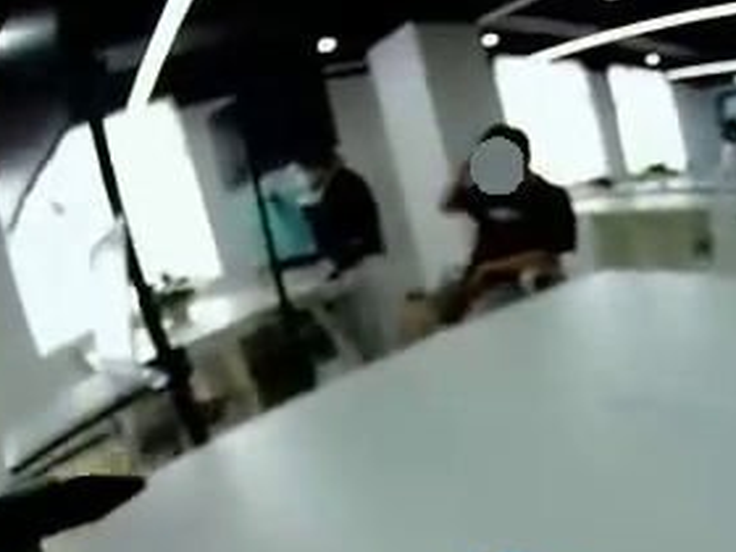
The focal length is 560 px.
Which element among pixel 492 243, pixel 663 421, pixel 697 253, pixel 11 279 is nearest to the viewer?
pixel 663 421

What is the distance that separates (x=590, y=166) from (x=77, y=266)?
189.21 inches

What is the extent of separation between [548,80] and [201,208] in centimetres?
350.0

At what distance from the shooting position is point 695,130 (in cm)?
551.0

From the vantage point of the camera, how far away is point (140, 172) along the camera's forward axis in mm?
4120

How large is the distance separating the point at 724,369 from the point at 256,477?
1.815 ft

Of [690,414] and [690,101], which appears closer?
[690,414]

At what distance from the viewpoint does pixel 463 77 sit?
408.9 cm

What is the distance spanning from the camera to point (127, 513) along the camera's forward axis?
2.007ft

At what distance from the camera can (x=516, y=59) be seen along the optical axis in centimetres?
514.0

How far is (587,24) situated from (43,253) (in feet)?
15.91

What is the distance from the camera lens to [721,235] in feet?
7.68

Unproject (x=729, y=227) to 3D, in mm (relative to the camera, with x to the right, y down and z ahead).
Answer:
(1678, -350, 2289)

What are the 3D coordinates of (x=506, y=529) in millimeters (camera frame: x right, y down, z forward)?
(99, 184, 366)

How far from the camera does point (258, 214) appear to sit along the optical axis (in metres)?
1.97

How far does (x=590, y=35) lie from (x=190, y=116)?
351.3 centimetres

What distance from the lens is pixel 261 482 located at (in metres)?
0.58

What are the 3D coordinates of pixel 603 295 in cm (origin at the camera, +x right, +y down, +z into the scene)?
(43.6, 2.2, 98.6)

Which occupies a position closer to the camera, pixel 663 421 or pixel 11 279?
pixel 663 421

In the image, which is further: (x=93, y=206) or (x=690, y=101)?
(x=690, y=101)

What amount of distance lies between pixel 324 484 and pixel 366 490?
5.6 cm

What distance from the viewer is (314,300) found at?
2356 millimetres

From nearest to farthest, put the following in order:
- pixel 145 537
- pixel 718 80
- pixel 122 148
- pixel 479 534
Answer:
1. pixel 479 534
2. pixel 145 537
3. pixel 122 148
4. pixel 718 80
